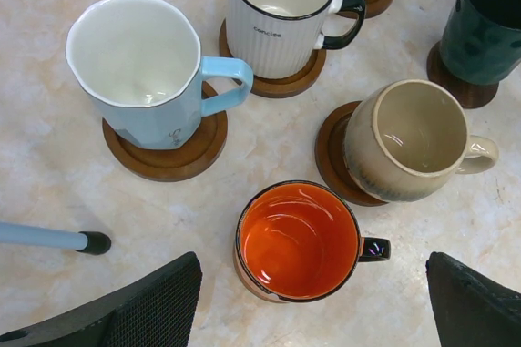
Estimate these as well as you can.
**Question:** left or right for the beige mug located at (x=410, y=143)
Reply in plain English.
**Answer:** Confirmed: right.

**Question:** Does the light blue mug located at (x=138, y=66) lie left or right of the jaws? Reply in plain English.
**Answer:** My answer: left.

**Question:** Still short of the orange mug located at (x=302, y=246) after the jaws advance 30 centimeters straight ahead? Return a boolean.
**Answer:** false

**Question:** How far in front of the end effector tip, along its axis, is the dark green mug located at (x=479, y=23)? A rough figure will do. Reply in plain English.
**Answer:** That'd be 27 centimeters.

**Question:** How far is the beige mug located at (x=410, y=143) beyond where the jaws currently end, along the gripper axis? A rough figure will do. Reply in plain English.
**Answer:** About 21 centimeters, forward only.

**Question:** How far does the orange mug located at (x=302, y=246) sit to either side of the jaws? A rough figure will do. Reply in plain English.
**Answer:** My estimate is 1 centimeter left.

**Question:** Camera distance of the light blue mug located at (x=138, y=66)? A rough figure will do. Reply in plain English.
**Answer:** 32 centimeters or so.

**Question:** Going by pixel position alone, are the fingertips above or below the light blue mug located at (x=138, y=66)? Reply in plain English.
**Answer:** In the photo, the fingertips are below the light blue mug located at (x=138, y=66).

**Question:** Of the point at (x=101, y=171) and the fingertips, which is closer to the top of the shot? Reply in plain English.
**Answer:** The point at (x=101, y=171) is closer to the top edge than the fingertips.

